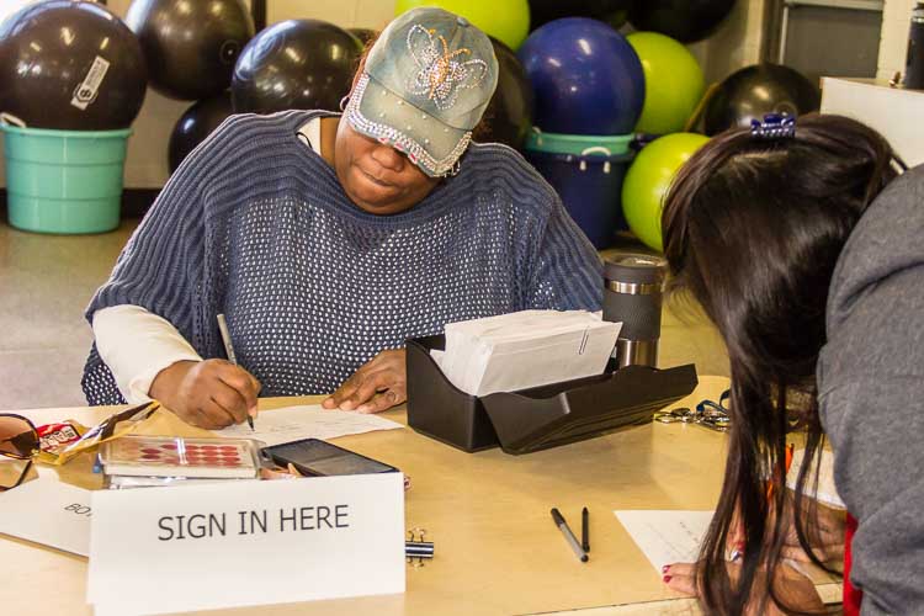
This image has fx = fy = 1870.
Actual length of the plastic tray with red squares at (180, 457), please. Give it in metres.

0.15

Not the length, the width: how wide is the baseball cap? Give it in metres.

0.17

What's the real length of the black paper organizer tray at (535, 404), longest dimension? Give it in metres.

0.29

